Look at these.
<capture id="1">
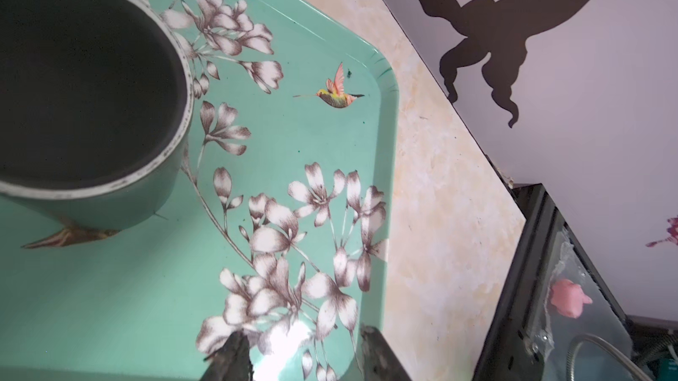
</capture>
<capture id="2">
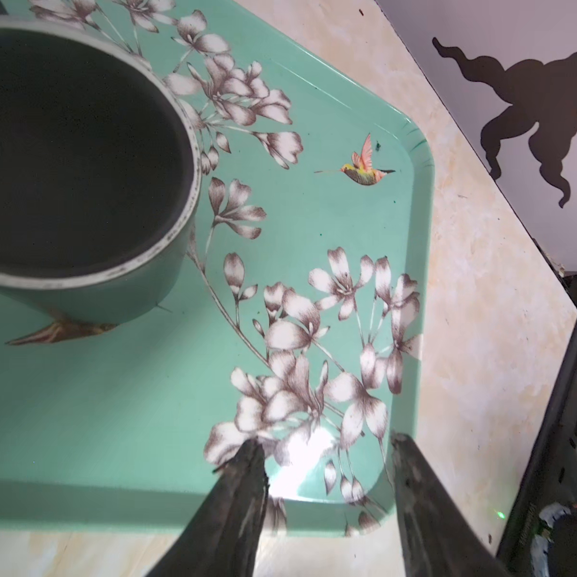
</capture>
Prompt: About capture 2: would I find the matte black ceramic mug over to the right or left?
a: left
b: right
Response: a

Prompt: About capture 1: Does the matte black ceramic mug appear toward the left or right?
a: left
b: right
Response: a

